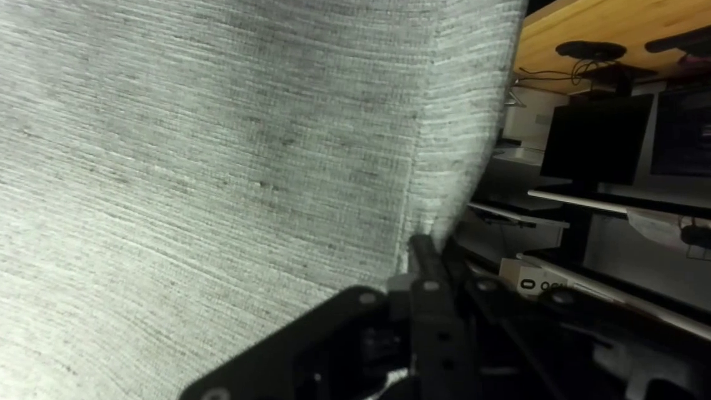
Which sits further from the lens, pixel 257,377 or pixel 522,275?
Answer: I'd go with pixel 522,275.
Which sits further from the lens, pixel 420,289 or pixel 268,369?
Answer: I'd go with pixel 420,289.
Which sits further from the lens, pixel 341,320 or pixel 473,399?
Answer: I'd go with pixel 341,320.
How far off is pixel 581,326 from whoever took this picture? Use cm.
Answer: It's 11.3 cm away.
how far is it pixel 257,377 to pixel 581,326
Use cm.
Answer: Somewhere around 7.8 cm.
